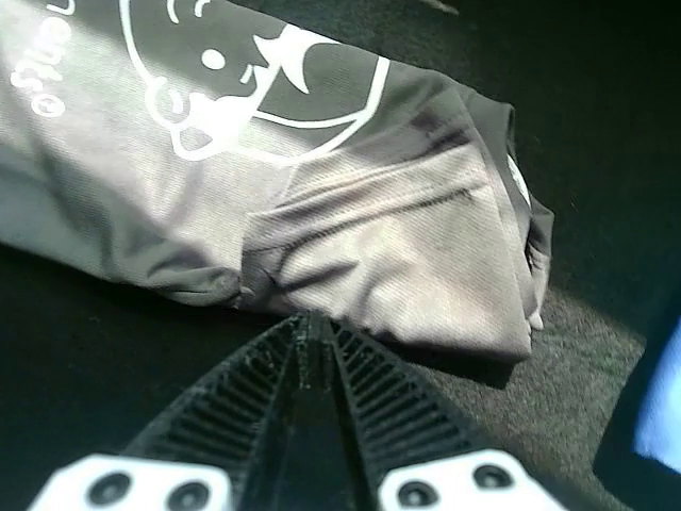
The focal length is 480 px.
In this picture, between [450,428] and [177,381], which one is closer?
[450,428]

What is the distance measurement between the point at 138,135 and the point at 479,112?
166 mm

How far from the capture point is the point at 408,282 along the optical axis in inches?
8.86

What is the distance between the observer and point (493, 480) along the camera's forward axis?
0.252ft

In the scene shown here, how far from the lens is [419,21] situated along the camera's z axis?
26.0 cm

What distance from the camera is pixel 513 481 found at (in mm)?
76

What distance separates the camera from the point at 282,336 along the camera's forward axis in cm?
12.2

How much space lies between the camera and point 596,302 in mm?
247

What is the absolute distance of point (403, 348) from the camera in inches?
9.60

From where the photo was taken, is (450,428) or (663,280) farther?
(663,280)

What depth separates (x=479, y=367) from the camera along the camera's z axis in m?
0.245

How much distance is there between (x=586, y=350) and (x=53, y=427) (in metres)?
0.271

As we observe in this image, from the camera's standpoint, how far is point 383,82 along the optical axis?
24.1 cm

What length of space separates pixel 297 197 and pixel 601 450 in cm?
19.6

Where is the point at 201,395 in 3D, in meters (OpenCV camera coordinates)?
(-0.027, 0.030, 0.098)

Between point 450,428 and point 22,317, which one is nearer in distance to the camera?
point 450,428

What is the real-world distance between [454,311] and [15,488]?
0.235 metres

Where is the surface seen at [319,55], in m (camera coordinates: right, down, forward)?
(-0.008, -0.096, 0.242)

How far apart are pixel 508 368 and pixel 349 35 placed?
0.630ft

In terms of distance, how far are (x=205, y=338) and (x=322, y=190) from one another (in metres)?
0.097

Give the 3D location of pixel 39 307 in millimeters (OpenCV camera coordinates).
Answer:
(-152, 30, 251)
